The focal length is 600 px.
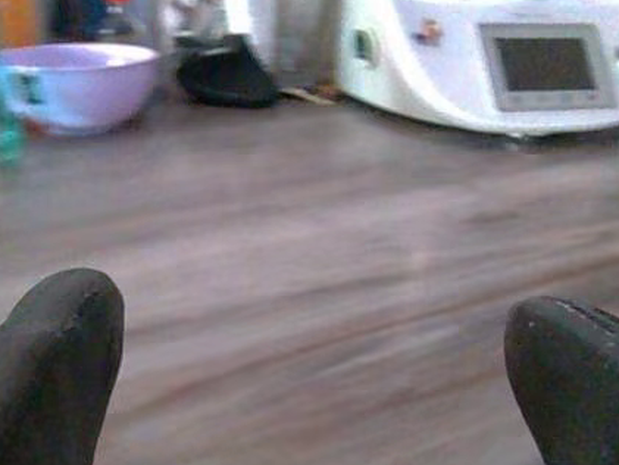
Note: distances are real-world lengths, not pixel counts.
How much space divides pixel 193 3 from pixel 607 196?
432mm

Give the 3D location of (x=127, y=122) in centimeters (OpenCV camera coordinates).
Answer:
(-15.6, -9.4, 51.0)

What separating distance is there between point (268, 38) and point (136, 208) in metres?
0.339

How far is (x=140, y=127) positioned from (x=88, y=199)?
0.151 metres

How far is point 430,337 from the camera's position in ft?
0.812

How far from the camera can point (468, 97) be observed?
497 millimetres

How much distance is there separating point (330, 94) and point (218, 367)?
44.7cm

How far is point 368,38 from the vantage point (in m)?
0.558

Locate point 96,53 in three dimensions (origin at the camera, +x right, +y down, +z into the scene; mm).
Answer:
(-193, -162, 540)

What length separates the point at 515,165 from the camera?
456mm

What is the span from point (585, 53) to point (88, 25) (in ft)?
1.487

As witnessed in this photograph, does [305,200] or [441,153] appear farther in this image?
[441,153]

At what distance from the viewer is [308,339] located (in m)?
0.241

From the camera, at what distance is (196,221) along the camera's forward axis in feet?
1.117

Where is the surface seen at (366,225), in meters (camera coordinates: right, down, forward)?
(0.033, -0.003, 0.347)

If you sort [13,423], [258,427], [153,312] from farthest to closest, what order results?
[153,312]
[258,427]
[13,423]

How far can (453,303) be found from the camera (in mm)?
273

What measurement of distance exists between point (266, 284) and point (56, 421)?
0.210 meters

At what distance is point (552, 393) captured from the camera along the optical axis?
0.089 meters

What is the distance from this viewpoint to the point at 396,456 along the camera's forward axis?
186mm

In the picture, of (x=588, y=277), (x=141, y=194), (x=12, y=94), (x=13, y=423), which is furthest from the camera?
(x=12, y=94)

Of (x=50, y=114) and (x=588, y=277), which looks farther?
(x=50, y=114)

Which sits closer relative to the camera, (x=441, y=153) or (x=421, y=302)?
(x=421, y=302)
